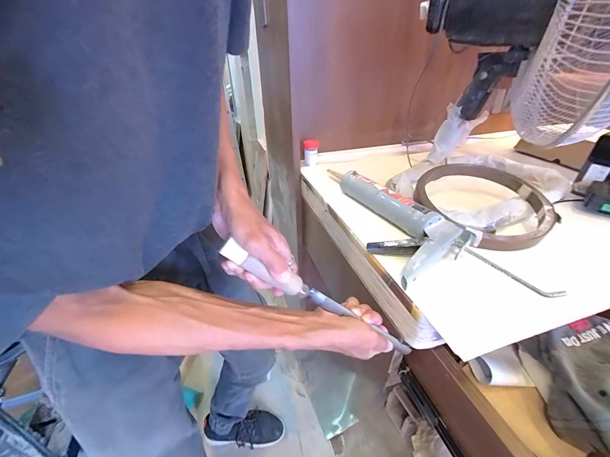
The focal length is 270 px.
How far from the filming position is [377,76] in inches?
30.67

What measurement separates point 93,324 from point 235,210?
165 millimetres

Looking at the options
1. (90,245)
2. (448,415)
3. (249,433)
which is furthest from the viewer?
(249,433)

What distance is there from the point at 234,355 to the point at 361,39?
2.936ft

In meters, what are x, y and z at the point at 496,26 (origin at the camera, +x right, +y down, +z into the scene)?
(0.305, -0.322, 0.424)

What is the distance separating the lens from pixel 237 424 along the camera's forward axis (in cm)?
83.3

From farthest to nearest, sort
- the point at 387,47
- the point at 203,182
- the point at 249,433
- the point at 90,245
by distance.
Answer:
the point at 249,433 > the point at 387,47 > the point at 203,182 > the point at 90,245

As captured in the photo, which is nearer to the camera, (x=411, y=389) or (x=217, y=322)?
(x=217, y=322)

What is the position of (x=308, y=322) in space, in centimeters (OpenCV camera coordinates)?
(0.4, 11.6, 32.8)

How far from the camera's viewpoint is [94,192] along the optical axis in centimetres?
16.5

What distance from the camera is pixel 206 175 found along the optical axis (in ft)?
0.851

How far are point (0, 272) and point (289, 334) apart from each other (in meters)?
0.245

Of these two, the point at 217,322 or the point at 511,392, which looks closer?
the point at 217,322

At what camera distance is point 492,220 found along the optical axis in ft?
1.467

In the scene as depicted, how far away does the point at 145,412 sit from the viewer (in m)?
0.369

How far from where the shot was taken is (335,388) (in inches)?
38.50

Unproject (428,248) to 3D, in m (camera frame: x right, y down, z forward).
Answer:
(0.181, 0.029, 0.390)

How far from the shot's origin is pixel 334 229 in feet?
1.860

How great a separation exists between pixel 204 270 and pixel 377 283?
281 millimetres

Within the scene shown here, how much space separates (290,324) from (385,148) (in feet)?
2.341

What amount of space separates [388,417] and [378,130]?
0.966 meters

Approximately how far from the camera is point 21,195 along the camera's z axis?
140 mm

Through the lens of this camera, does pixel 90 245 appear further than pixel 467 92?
No
